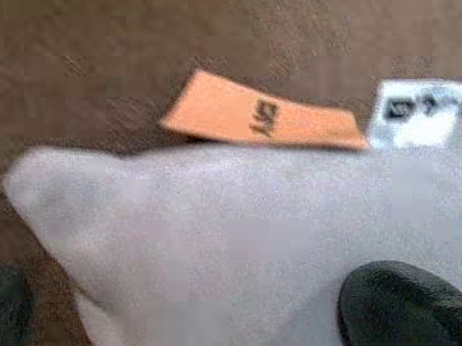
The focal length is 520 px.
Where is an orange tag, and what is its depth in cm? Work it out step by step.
Position in the image: (218, 109)
Edges: (179, 99), (365, 138)
Span in the image = √((365 − 179)² + (138 − 99)²) = 190 px
Real span ≈ 5.4 cm
Depth = focal length × real span ÷ span in the image = 520 × 5.4 ÷ 190 = 14.8 cm
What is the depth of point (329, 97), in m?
0.167
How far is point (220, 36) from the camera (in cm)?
16.0
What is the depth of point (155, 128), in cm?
16.5
